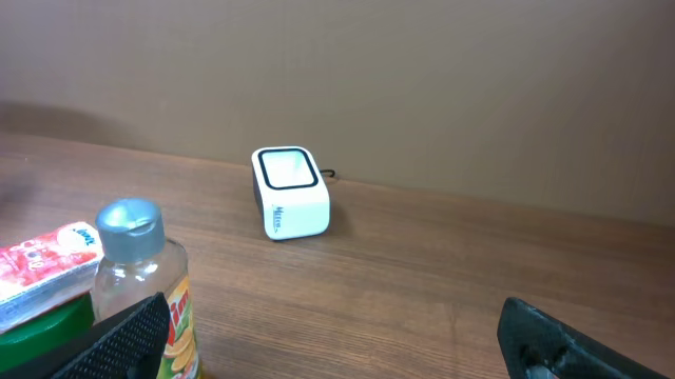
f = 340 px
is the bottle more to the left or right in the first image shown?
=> left
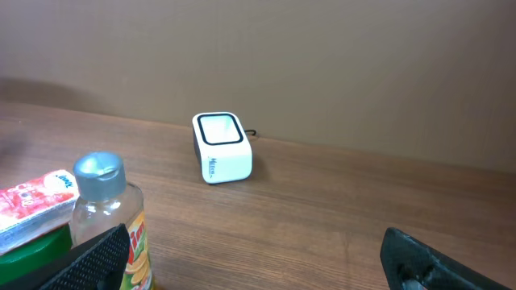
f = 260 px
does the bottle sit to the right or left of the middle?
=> left
